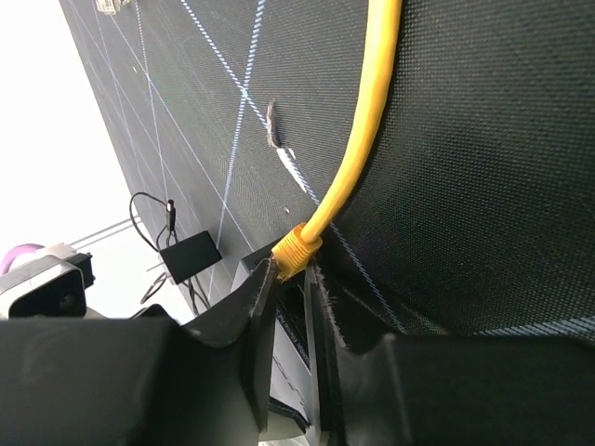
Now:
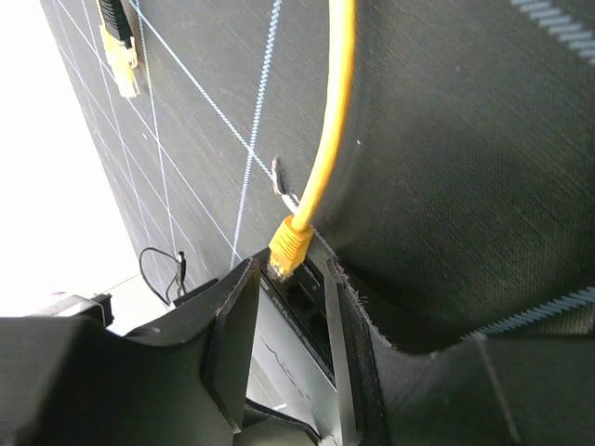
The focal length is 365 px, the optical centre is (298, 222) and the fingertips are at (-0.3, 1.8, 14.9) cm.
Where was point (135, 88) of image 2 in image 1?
[114, 4]
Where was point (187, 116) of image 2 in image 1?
[176, 47]
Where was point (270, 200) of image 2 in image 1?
[263, 152]
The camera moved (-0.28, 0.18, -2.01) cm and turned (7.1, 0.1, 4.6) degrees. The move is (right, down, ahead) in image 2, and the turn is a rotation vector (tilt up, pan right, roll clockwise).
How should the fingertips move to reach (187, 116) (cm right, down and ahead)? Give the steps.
Match in image 1: (176, 47)
Lens distortion: small
With the camera's turn undone = (176, 47) rotated by (-7.1, -0.1, -4.6) degrees = (170, 109)
Shift in x = 170 − 187 = -17 px
Pixels from centre = 170 − 298 = -128 px
Depth = (focal length × move right − pixels from centre × move ahead) ÷ shift = (365 × (-0.28) − (-128) × (-2.01)) ÷ (-17) = (-102.2 − 257.28) ÷ (-17) = -359.48 ÷ (-17) = 21.1 cm
Right of the camera = (x − centre x) × depth ÷ focal length = (187 − 298) × 21.1 ÷ 365 = -6.4 cm
Down from the camera = (y − centre y) × depth ÷ focal length = (116 − 222) × 21.1 ÷ 365 = -6.1 cm
From the fingertips = (right, down, depth) − fingertips = (-6.4, -6.1, 21.1) − (-0.3, 1.8, 14.9) = (-6.1, -7.9, 6.2) cm
Between the fingers? no
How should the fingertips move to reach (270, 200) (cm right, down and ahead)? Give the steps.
Match in image 1: (263, 152)
Lens distortion: small
With the camera's turn undone = (263, 152) rotated by (-7.1, -0.1, -4.6) degrees = (259, 201)
Shift in x = 259 − 270 = -11 px
Pixels from centre = 259 − 298 = -39 px
Depth = (focal length × move right − pixels from centre × move ahead) ÷ shift = (365 × (-0.28) − (-39) × (-2.01)) ÷ (-11) = (-102.2 − 78.39) ÷ (-11) = -180.59 ÷ (-11) = 16.4 cm
Right of the camera = (x − centre x) × depth ÷ focal length = (270 − 298) × 16.4 ÷ 365 = -1.3 cm
Down from the camera = (y − centre y) × depth ÷ focal length = (200 − 222) × 16.4 ÷ 365 = -1.0 cm
From the fingertips = (right, down, depth) − fingertips = (-1.3, -1.0, 16.4) − (-0.3, 1.8, 14.9) = (-1.0, -2.8, 1.5) cm
Between the fingers? no
